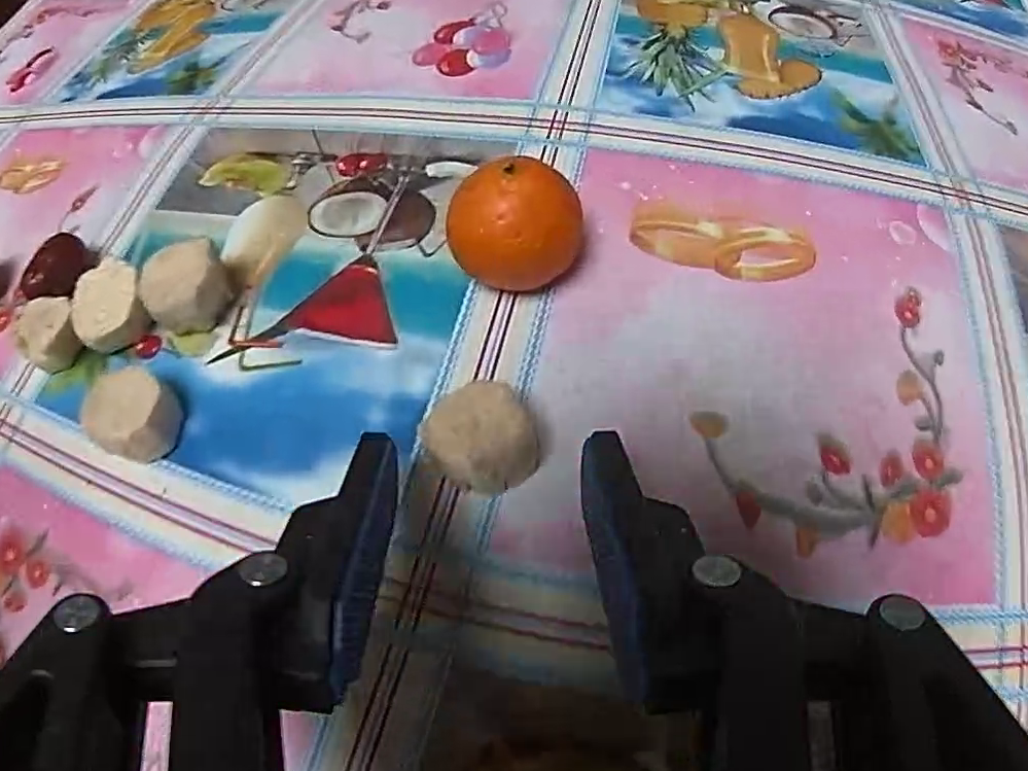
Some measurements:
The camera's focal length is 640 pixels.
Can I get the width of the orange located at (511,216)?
32 millimeters
